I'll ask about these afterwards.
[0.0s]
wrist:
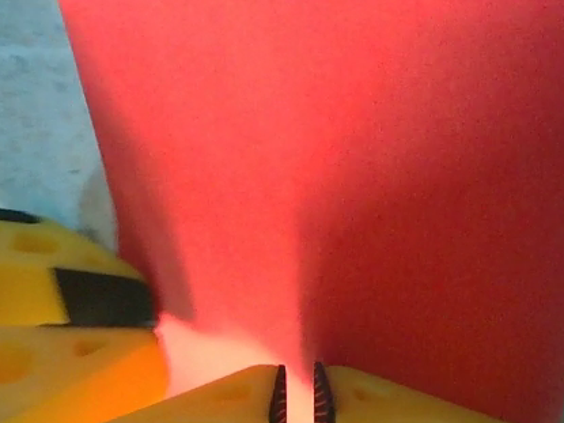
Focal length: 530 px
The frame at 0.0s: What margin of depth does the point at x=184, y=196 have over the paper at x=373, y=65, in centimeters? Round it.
roughly 3cm
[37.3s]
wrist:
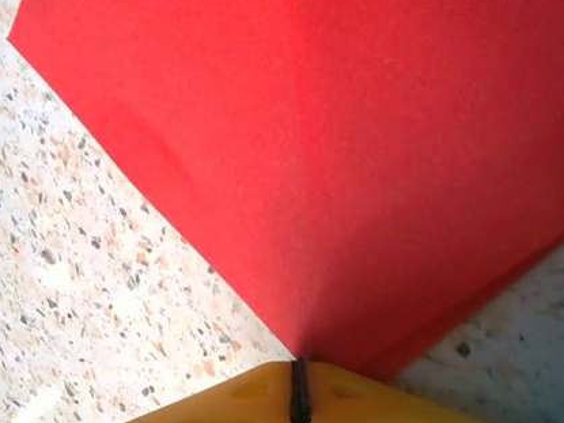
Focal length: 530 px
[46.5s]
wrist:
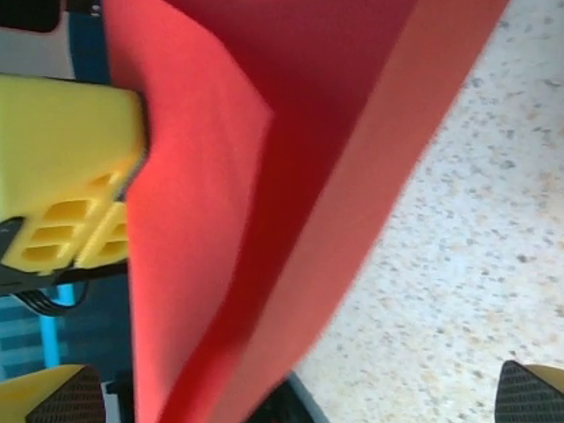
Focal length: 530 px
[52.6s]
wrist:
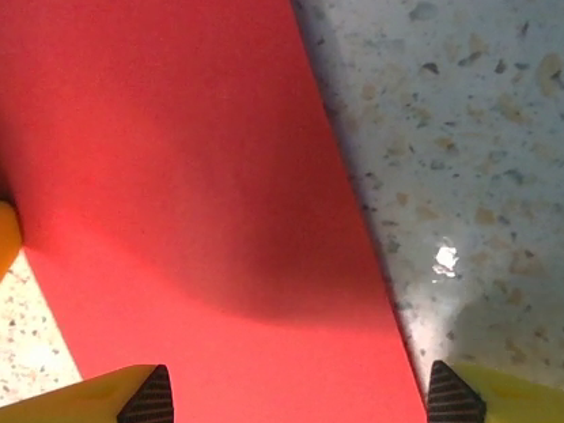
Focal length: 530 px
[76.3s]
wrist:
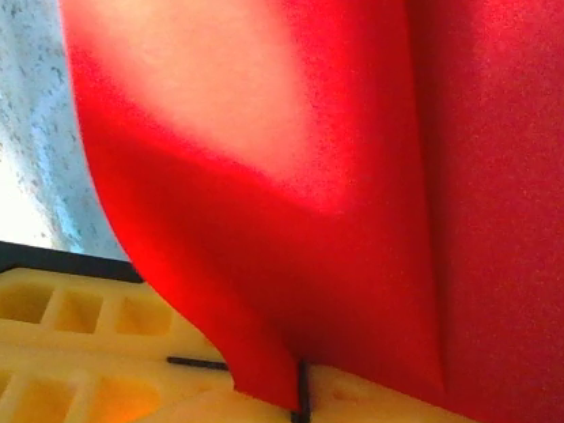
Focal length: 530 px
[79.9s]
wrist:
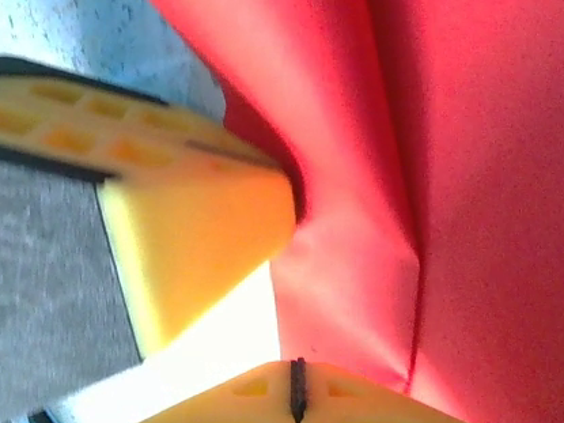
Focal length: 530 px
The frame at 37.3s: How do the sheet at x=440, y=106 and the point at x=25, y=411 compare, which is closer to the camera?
the sheet at x=440, y=106
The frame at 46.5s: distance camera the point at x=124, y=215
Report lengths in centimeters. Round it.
roughly 14cm
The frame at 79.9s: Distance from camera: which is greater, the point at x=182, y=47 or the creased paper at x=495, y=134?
the point at x=182, y=47
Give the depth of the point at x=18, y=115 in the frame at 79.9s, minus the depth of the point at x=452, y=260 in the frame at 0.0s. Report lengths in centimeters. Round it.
2cm
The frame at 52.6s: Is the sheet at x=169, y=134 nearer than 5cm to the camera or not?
nope
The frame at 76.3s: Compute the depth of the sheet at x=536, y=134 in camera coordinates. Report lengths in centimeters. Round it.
roughly 6cm
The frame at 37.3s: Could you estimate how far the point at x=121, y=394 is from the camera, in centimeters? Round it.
roughly 13cm
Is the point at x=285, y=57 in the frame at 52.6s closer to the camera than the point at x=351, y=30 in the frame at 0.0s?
nope
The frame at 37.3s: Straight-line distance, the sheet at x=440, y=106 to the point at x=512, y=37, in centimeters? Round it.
roughly 1cm
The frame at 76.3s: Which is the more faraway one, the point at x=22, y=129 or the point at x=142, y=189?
the point at x=22, y=129
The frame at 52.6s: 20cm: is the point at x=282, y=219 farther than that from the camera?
nope
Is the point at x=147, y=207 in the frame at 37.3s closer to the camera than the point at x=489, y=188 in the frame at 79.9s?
nope
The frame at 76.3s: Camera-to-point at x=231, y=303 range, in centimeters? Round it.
roughly 8cm
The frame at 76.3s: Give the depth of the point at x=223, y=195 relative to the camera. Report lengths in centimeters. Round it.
roughly 7cm
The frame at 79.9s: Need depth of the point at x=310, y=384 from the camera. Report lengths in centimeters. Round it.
roughly 8cm
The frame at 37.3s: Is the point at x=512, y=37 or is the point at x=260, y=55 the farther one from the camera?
the point at x=260, y=55
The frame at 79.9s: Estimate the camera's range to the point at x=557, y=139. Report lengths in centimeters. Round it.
roughly 7cm
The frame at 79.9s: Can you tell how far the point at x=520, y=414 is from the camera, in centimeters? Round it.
roughly 8cm
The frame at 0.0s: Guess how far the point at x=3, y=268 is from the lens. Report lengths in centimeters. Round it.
roughly 11cm
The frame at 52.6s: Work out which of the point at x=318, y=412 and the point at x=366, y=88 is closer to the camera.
the point at x=366, y=88
